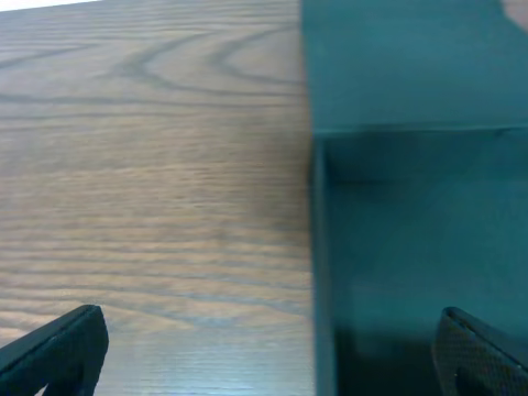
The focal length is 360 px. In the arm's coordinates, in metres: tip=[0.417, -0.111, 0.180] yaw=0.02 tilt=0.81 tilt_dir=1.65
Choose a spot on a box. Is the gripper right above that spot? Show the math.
Box: at (463, 168)
Going straight down, the gripper lands at: (279, 328)
Gap right in the picture ≈ 0.147 m
Gap up in the picture ≈ 0.119 m
Picture right, in the arm's axes = (cos(yaw), sin(yaw)) = (cos(0.02), sin(0.02)) = (1.000, 0.020)
Picture up, in the arm's axes = (-sin(yaw), cos(yaw)) = (-0.020, 1.000)
Move = gap right * picture right + gap up * picture up = 0.147 * (1.000, 0.020) + 0.119 * (-0.020, 1.000) = (0.145, 0.122) m
Goal = tip + move = (0.417, -0.111) + (0.145, 0.122) = (0.562, 0.011) m
Distance to move = sqrt(0.145^2 + 0.122^2) = 0.189 m
Lined up (within 0.02 m)? 0.189 >= 0.02, so no
